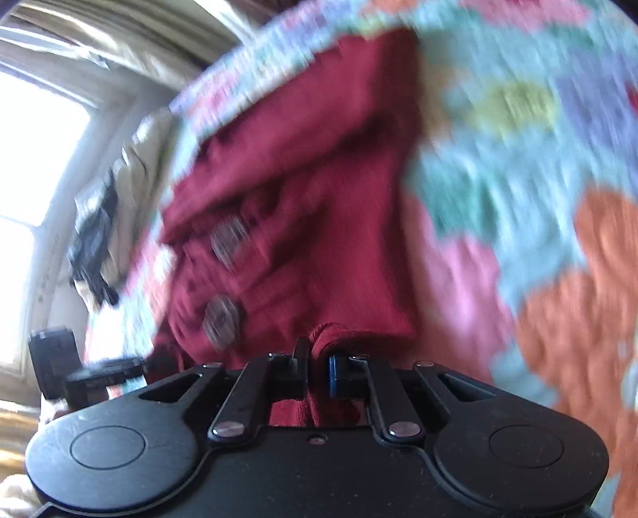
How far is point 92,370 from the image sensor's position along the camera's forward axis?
0.259 metres

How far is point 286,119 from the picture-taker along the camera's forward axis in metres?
0.305

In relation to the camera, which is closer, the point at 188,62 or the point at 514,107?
the point at 514,107

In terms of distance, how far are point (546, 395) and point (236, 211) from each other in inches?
11.62

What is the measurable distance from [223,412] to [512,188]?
17.1 cm

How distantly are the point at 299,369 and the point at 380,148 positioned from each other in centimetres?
16.2

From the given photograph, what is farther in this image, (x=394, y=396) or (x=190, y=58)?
(x=190, y=58)

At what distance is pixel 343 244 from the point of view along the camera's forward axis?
19.8cm

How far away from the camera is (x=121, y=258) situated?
592 millimetres

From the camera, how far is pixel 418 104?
0.190 metres

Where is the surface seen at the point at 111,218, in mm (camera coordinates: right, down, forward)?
(-471, -135, 562)

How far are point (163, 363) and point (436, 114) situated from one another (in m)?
0.363

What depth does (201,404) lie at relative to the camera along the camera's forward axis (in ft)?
0.227

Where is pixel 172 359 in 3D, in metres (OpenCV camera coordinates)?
(-0.169, 0.097, 0.311)

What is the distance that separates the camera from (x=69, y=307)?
1.055 m

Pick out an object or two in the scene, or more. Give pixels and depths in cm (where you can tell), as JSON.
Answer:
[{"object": "quilt", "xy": [518, 199], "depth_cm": 13.1}, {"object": "bright window", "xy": [32, 159]}]

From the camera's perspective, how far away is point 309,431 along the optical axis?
0.191 ft

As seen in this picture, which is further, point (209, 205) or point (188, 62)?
point (188, 62)
